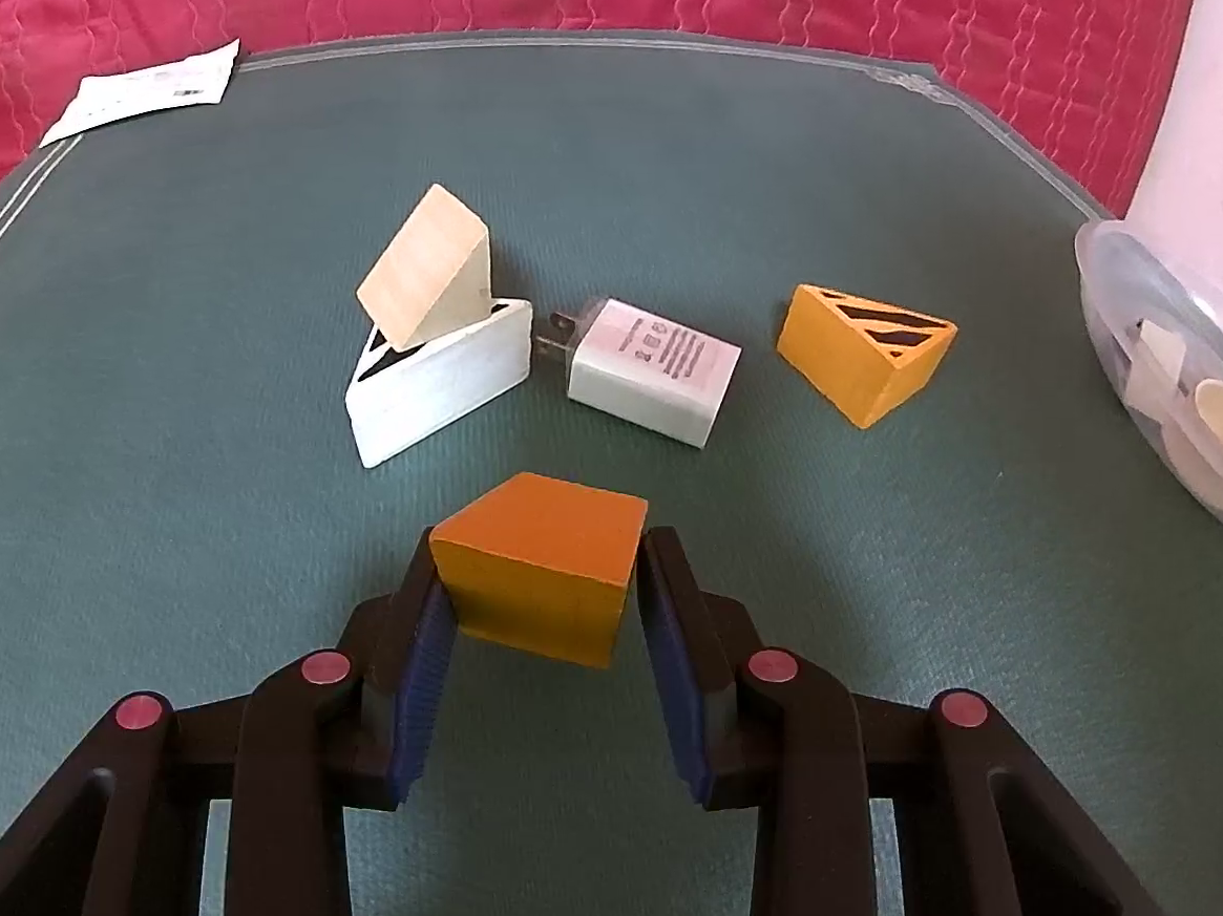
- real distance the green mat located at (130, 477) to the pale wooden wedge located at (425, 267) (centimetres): 11.1
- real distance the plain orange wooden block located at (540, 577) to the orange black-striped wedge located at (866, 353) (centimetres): 12.8
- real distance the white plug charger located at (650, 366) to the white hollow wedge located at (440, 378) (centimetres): 5.6
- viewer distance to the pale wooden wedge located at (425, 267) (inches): 6.3
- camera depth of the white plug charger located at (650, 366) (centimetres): 17.3
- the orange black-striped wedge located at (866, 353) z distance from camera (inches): 6.9
